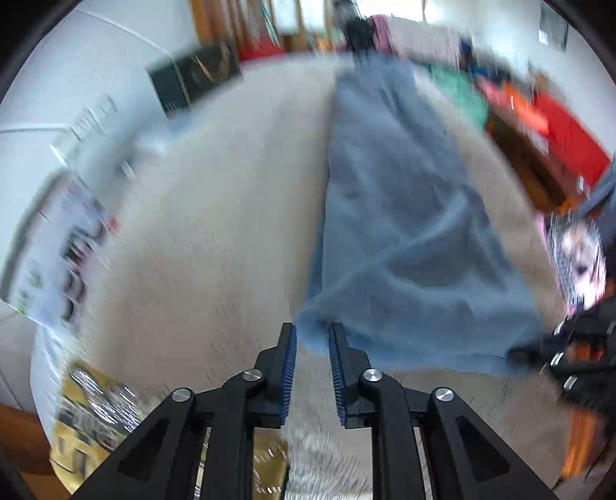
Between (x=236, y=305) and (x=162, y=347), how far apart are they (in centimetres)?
9.1

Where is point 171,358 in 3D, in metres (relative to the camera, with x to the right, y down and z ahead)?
(-0.130, 0.090, 0.183)

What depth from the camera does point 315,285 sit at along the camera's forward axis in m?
0.206

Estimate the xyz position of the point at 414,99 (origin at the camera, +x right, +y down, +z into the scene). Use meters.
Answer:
(0.202, -0.312, 0.339)

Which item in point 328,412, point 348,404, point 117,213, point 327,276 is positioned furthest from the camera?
point 117,213

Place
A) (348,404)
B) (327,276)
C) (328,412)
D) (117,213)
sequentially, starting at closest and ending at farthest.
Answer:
(348,404)
(328,412)
(327,276)
(117,213)

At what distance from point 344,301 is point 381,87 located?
0.447 meters

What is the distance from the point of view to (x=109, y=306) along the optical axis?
21.1cm

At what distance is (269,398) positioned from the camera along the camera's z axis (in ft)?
0.230

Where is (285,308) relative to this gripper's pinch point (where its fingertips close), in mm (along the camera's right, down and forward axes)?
(-20, 4, 69)

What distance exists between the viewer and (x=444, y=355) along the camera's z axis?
0.543ft

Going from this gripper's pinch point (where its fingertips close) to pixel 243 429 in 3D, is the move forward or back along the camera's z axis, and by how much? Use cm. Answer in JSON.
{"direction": "back", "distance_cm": 7.8}

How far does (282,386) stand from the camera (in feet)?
0.239

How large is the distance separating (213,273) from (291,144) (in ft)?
0.681

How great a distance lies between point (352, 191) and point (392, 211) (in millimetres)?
48

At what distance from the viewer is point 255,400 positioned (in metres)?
0.069

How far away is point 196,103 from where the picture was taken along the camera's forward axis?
1.407ft

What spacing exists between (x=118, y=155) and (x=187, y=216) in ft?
1.250

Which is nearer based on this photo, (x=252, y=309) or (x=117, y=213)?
(x=252, y=309)

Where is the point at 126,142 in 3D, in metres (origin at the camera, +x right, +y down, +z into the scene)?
(-0.454, -0.302, 0.400)

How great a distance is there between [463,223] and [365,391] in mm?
217

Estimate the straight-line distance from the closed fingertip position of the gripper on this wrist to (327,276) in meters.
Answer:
0.076

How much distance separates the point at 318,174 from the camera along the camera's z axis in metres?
0.270

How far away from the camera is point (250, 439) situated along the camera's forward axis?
0.174 feet

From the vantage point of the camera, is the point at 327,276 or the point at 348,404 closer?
the point at 348,404

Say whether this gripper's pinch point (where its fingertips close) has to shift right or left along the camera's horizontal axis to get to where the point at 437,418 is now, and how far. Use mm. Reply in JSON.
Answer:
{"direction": "right", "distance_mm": 39}

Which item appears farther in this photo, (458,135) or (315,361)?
(458,135)
